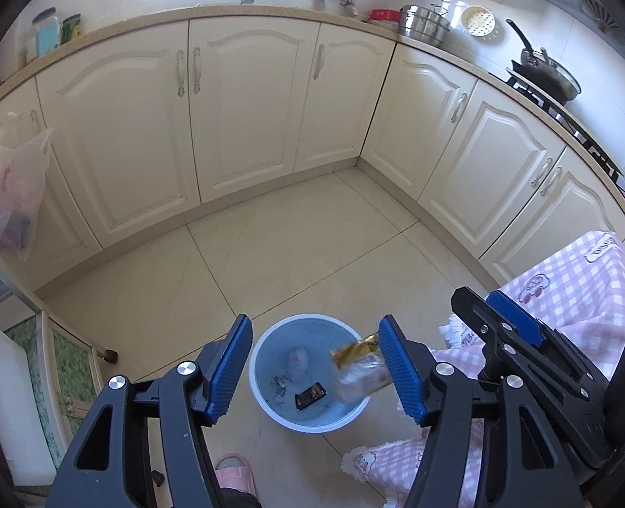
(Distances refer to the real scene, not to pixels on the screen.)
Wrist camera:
Input: Measure pixel (363, 100) to pixel (483, 202), straight line. Reply in plain English.
Output: About 67.7cm, straight-line.
Input: Roughly how far is pixel (156, 152) from pixel (258, 99) in the actual scene? Reply in plain English.
Output: Just about 36.4cm.
Input: whats closer to the camera pixel (433, 142) or pixel (258, 99)
Reply in plain English.
Output: Pixel (258, 99) is closest.
